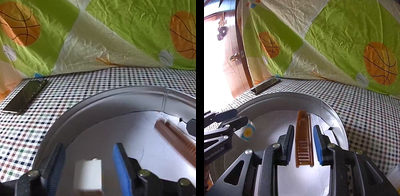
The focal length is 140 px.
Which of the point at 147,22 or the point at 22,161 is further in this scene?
the point at 147,22

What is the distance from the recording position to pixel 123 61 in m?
0.431

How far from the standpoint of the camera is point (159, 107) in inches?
9.41

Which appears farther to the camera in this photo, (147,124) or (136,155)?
(147,124)

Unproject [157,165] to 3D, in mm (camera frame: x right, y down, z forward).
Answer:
(85, 92, 166)

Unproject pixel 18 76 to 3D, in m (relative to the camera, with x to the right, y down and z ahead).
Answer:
(-0.288, -0.084, 0.448)

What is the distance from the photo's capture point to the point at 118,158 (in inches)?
3.75

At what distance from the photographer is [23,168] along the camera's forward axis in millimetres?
178

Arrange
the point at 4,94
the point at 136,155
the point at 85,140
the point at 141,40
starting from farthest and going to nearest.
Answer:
the point at 4,94
the point at 141,40
the point at 85,140
the point at 136,155

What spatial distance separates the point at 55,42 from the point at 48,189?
39.6 cm

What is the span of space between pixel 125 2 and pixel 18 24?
308 millimetres

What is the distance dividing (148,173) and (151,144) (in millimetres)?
137

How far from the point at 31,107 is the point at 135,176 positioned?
1.005ft

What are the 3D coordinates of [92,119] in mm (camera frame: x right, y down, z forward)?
(-9, 37, 236)

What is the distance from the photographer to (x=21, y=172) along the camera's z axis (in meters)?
0.172

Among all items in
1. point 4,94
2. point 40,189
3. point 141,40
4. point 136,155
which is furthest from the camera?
point 4,94

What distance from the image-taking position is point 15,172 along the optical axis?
0.561 ft

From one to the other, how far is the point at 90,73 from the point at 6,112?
27.4 centimetres

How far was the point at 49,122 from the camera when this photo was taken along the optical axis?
0.267 meters

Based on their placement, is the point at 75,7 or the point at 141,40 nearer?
the point at 75,7

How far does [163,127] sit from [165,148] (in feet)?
0.112

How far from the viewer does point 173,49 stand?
0.377 m

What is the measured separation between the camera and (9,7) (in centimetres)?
28.5
